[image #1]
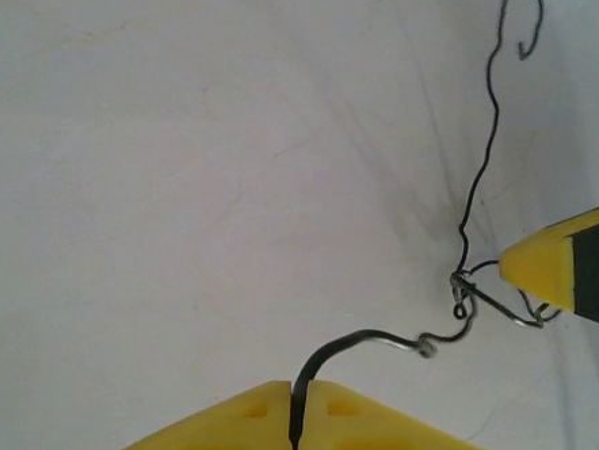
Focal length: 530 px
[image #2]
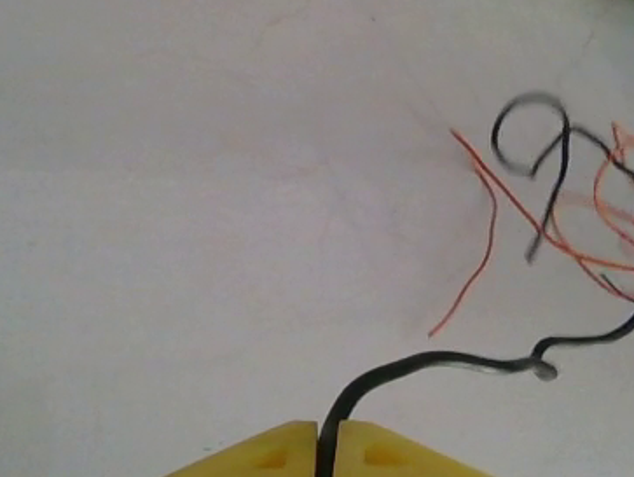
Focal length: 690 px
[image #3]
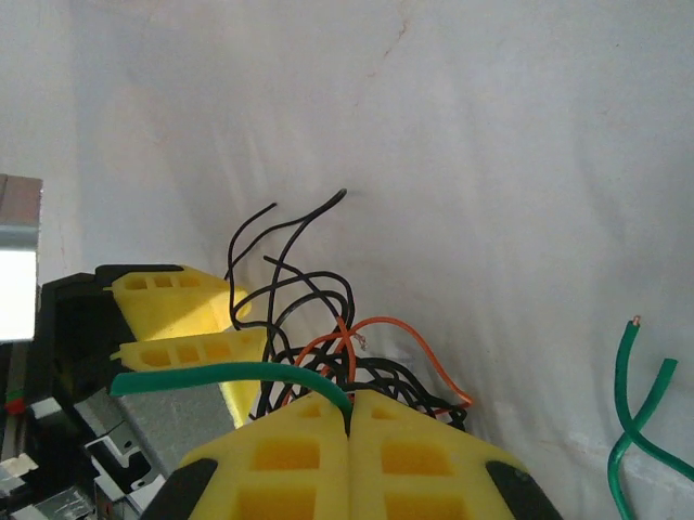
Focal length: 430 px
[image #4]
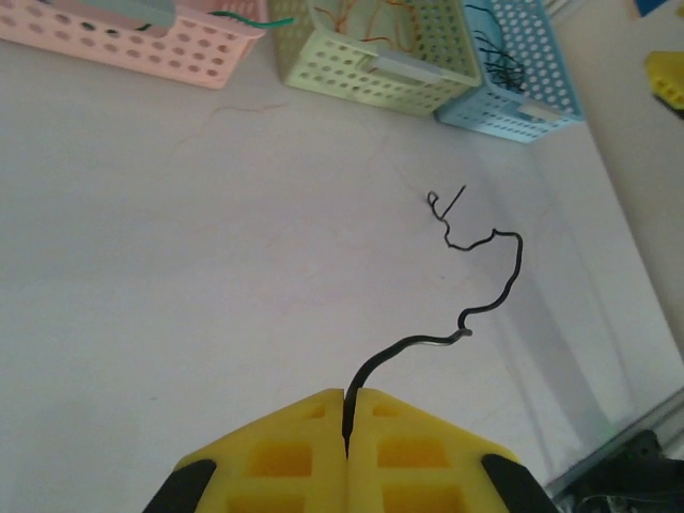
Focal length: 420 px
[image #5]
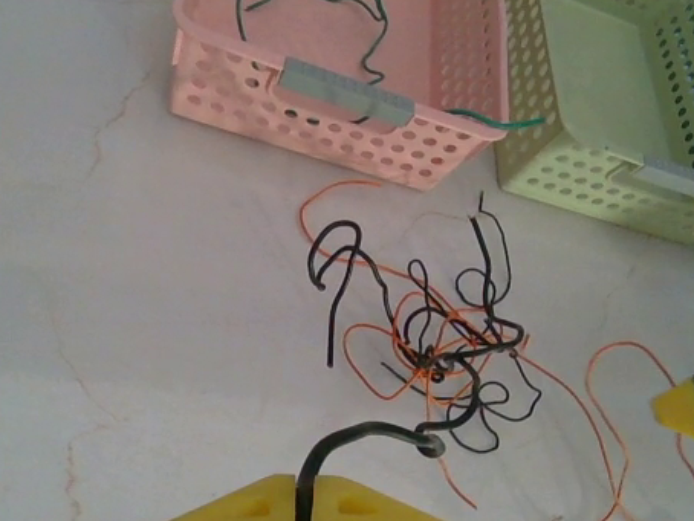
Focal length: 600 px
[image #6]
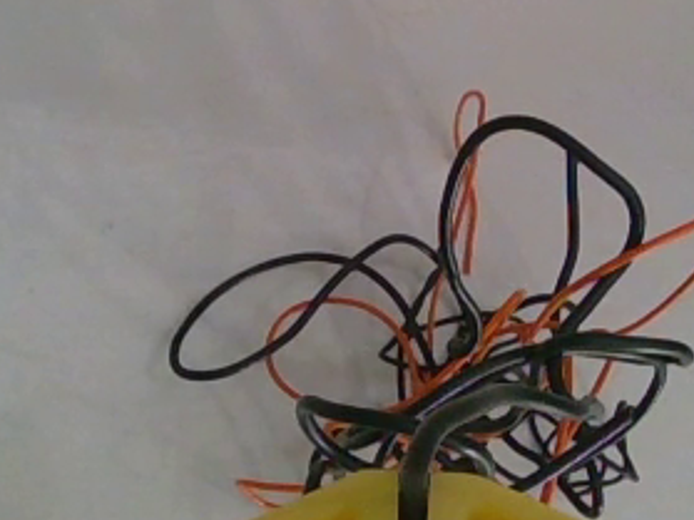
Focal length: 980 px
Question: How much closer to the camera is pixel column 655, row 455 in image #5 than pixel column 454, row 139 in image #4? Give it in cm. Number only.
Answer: 11.1

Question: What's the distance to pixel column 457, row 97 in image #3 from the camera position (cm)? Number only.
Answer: 14.2

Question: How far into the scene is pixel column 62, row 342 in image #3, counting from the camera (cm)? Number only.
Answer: 16.6

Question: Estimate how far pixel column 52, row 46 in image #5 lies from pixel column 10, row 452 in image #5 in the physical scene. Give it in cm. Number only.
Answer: 25.3

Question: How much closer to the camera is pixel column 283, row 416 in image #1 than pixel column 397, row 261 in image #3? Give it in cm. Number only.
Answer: 8.7

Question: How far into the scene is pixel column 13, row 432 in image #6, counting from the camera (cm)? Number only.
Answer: 25.7

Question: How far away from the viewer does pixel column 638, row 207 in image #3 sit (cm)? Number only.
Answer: 11.4

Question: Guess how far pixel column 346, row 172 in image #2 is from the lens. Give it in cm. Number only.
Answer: 32.6

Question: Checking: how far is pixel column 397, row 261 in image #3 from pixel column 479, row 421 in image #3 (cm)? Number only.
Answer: 6.5

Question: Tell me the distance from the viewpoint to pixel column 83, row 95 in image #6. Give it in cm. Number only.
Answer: 27.3

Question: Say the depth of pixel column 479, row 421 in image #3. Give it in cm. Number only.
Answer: 15.2

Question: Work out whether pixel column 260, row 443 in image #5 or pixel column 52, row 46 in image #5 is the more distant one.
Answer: pixel column 52, row 46 in image #5

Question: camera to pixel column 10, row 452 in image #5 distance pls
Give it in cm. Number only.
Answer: 26.6

